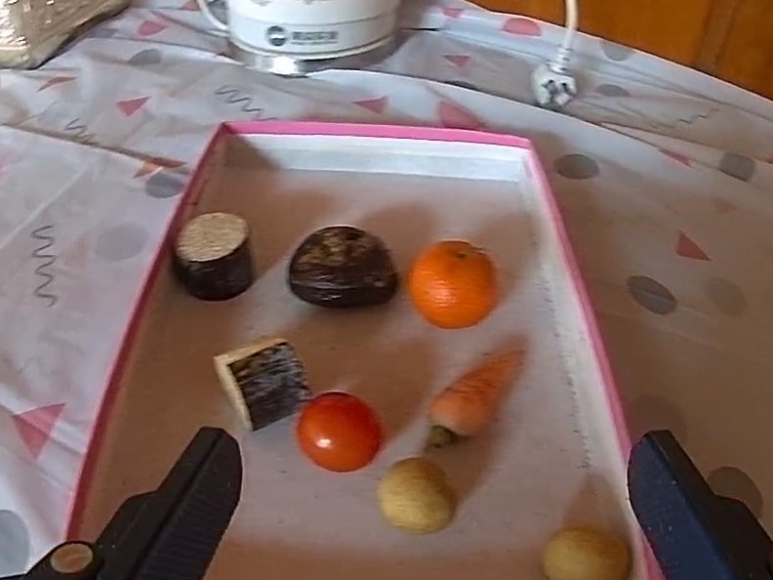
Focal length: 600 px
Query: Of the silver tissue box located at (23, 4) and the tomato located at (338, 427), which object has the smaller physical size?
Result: the tomato
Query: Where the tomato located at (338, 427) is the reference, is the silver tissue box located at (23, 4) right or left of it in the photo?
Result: left
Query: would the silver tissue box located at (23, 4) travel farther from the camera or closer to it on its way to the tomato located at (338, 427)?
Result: closer
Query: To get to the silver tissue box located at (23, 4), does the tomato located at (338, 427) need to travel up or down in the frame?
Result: up
